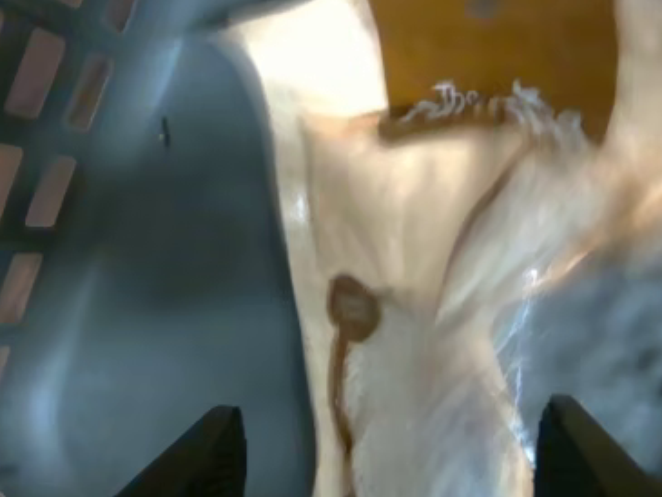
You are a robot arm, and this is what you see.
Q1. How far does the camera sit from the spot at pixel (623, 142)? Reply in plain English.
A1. The spot at pixel (623, 142) sits about 0.190 m away.

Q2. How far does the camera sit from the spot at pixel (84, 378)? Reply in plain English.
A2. The spot at pixel (84, 378) sits about 0.240 m away.

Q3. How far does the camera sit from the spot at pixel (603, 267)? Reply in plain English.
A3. The spot at pixel (603, 267) sits about 0.196 m away.

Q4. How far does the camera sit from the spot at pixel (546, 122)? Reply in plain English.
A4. The spot at pixel (546, 122) sits about 0.189 m away.

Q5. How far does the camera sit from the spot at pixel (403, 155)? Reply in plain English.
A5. The spot at pixel (403, 155) sits about 0.196 m away.

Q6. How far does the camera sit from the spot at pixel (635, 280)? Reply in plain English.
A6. The spot at pixel (635, 280) sits about 0.195 m away.

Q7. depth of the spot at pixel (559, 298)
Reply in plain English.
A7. Depth: 0.200 m.

